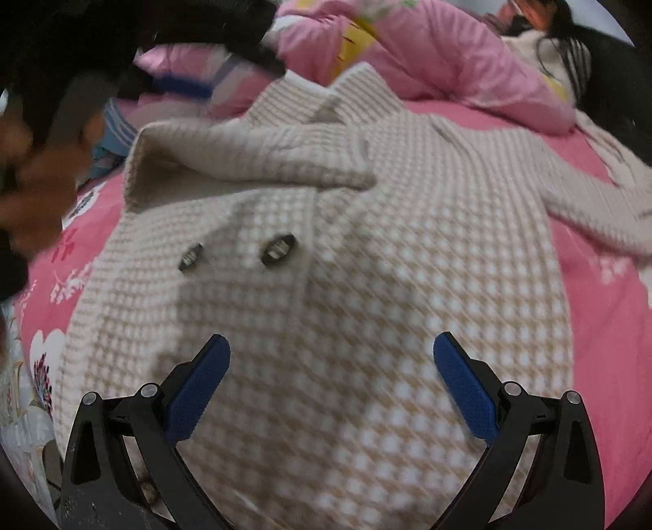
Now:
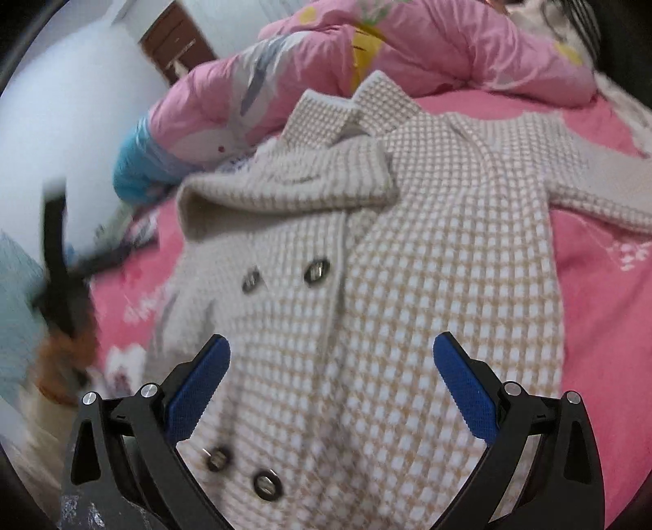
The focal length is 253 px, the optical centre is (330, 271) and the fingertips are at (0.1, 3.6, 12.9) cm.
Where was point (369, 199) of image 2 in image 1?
[349, 177]
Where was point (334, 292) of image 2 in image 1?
[301, 274]
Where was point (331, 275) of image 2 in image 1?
[298, 256]
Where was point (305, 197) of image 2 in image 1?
[277, 162]
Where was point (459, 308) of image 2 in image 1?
[458, 305]
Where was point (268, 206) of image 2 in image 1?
[230, 168]
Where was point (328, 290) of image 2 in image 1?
[293, 273]
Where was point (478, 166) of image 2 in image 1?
[465, 166]
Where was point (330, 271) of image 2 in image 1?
[298, 251]
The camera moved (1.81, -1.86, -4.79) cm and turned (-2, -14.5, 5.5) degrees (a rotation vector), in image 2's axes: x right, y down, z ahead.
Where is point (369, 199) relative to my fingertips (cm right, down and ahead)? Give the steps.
In image 1: (349, 177)
Lens distortion: small
With the camera's turn undone = (349, 177) rotated by (2, 14.5, -5.5) degrees = (406, 157)
Parallax in y = 157 − 199 = -42 px
Pixels from centre = 157 − 271 = -114 px
Depth = (focal length × move down − pixels from centre × move ahead) / parallax = (253 × (-1.86) − (-114) × (-4.79)) / (-42) = (-470.58 − 546.06) / (-42) = -1016.64 / (-42) = 24.2 cm
Right of the camera ≈ 3.8 cm
Down from the camera ≈ -7.1 cm
From the fingertips = (right, down, depth) − fingertips = (3.8, -7.1, 24.2) − (0.1, 3.6, 12.9) = (3.7, -10.7, 11.3) cm
Between the fingers? no
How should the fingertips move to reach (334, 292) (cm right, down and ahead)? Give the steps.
In image 1: (301, 274)
Lens distortion: small
With the camera's turn undone = (301, 274) rotated by (2, 14.5, -5.5) degrees = (365, 265)
Parallax in x = 365 − 334 = 31 px
Pixels from centre = 365 − 330 = 35 px
Depth = (focal length × move right − pixels from centre × move ahead) / parallax = (253 × 1.81 − 35 × (-4.79)) / 31 = (457.93 − (-167.65)) / 31 = 625.58 / 31 = 20.2 cm
Right of the camera = (x − centre x) × depth / focal length = (334 − 330) × 20.2 / 253 = 0.3 cm
Down from the camera = (y − centre y) × depth / focal length = (292 − 271) × 20.2 / 253 = 1.7 cm
From the fingertips = (right, down, depth) − fingertips = (0.3, 1.7, 20.2) − (0.1, 3.6, 12.9) = (0.2, -1.9, 7.3) cm
Between the fingers? no
